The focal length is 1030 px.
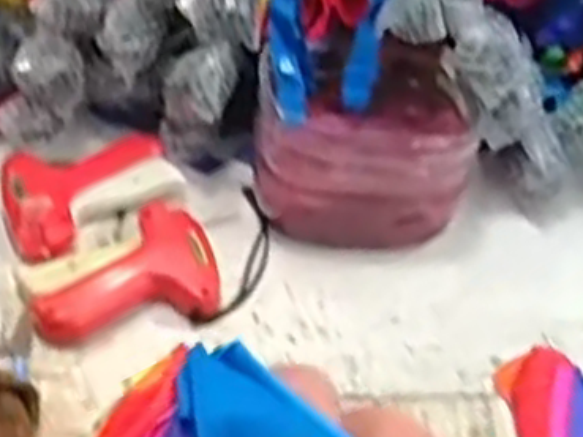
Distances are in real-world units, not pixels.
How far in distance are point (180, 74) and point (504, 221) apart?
265mm

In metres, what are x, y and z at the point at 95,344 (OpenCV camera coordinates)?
(-0.121, 0.077, 0.656)

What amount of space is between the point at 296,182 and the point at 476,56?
0.509ft

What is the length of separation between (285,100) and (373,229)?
0.373 feet

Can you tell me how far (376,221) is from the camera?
72.8 centimetres

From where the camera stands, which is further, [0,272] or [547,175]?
[547,175]

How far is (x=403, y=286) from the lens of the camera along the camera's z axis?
28.05 inches

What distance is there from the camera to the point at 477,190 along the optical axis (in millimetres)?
794

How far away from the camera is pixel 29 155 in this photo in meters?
0.773

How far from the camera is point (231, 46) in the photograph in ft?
2.528

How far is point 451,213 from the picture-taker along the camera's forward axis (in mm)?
743

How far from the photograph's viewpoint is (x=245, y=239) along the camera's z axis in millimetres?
741

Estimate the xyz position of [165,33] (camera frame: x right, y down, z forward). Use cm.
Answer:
(-9.4, -13.8, 76.6)

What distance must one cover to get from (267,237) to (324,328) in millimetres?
93

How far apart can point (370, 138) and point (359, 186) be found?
36mm

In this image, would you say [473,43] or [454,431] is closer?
[454,431]

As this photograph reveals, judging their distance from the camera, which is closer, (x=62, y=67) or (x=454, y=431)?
(x=454, y=431)

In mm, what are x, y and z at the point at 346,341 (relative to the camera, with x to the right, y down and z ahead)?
(36, 79, 674)

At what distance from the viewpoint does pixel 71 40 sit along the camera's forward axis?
2.502ft

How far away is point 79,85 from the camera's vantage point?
2.501ft

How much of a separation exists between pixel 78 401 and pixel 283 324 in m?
0.138

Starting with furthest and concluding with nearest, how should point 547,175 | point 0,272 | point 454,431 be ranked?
point 547,175, point 0,272, point 454,431

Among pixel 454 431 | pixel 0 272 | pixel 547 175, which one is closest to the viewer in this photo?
pixel 454 431
